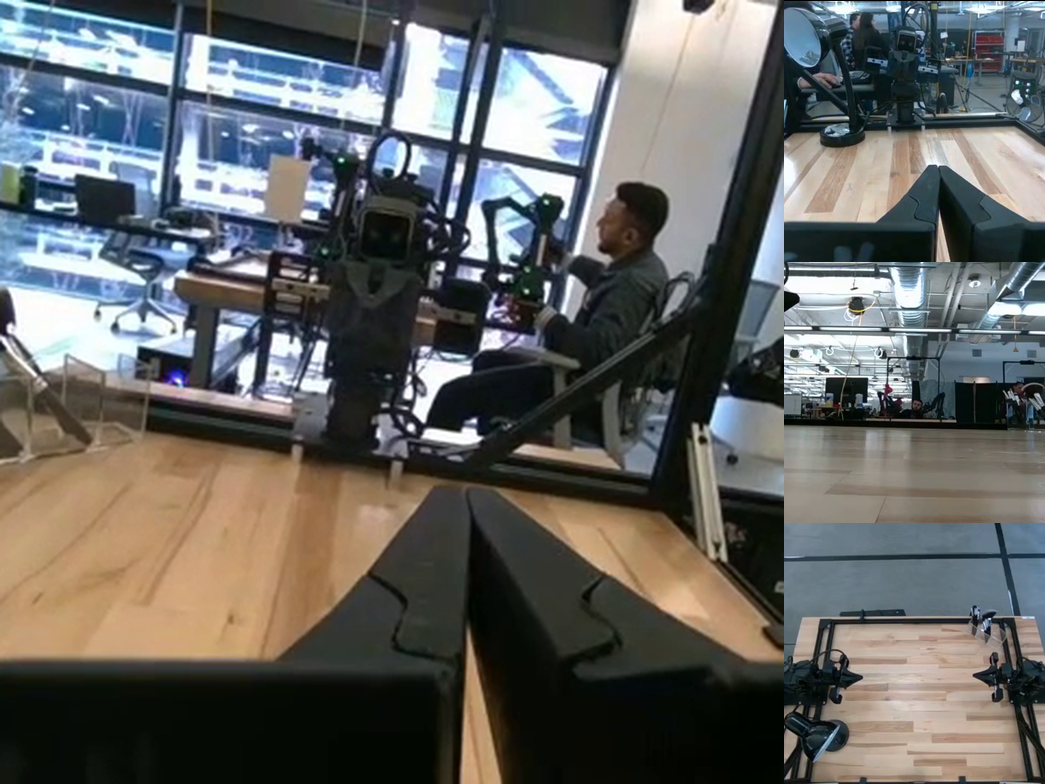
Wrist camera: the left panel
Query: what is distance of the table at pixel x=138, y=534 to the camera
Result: Somewhere near 0.54 meters.
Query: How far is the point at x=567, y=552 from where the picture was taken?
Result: 0.08 meters from the camera.
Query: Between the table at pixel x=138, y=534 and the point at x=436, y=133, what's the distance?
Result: Somewhere around 3.87 meters.
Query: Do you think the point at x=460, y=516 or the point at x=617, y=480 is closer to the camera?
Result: It looks like the point at x=460, y=516 is nearer.
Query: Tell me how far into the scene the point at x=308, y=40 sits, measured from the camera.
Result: 3.96 meters or so.
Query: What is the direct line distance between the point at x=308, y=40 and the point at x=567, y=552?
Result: That's roughly 4.39 meters.
